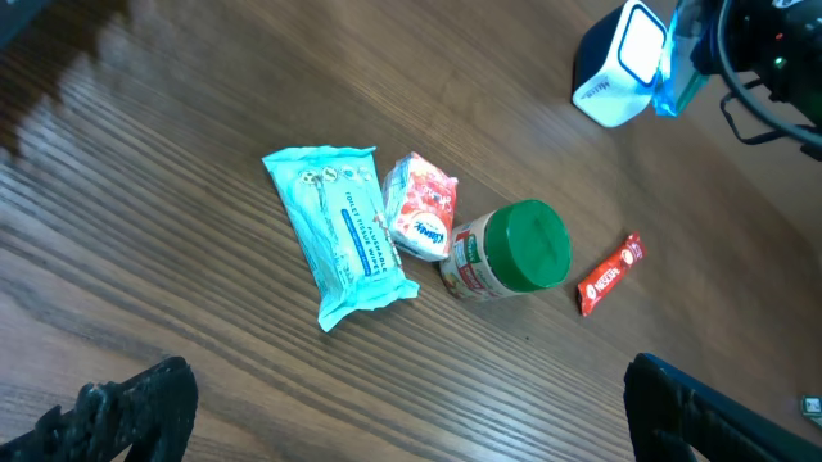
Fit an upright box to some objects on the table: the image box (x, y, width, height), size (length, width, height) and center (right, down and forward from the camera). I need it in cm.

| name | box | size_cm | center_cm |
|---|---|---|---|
| light blue wipes packet | [263, 146, 156, 186] | [12.2, 7.3, 4.1] | [-4.7, -0.2, 29.1] |
| green lid jar | [441, 199, 131, 101] | [6.9, 6.2, 8.5] | [6.6, 2.0, 32.9] |

